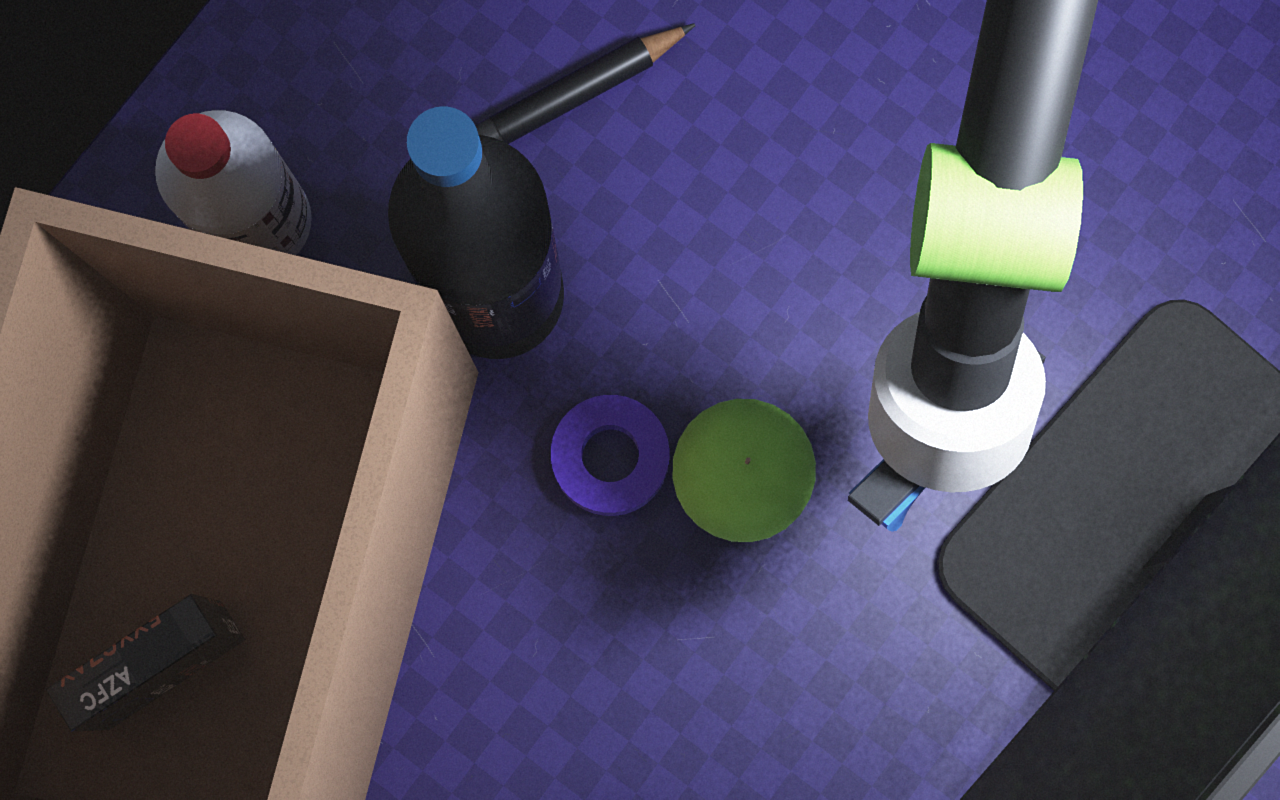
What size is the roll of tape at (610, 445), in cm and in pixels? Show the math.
Physical size ≈ 6.7 cm
Opposite edges: (610, 395), (610, 515)
Apparent size = 515 - 395 = 120 px
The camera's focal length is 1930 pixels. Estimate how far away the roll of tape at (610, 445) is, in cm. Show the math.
Depth = focal length × physical size / apparent size = 1930 × 6.7 / 120 = 107.8 cm
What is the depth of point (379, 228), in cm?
110.4
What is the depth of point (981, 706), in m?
1.06
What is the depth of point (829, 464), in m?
1.08
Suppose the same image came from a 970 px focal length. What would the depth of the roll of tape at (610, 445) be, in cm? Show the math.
Depth = focal length × physical size / apparent size = 970 × 6.7 / 120 = 54.2 cm
